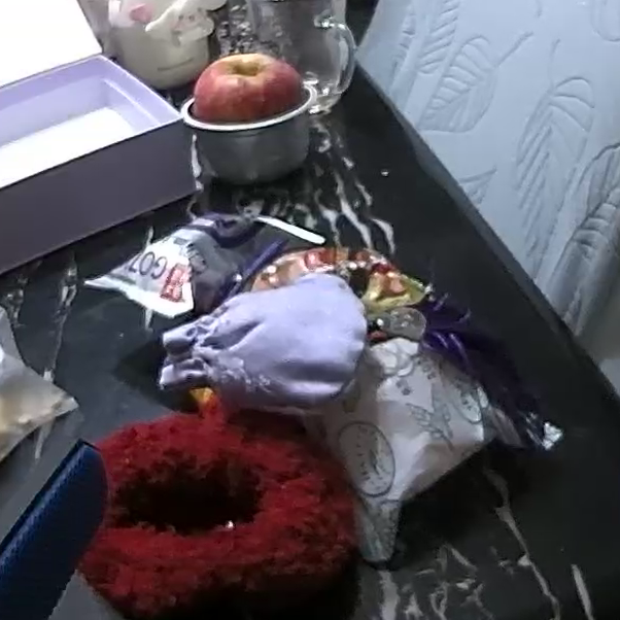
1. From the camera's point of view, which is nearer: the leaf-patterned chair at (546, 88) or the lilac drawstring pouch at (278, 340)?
lilac drawstring pouch
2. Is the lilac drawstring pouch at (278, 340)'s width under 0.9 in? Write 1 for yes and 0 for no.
0
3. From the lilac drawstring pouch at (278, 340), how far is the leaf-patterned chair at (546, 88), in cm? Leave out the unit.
39.3
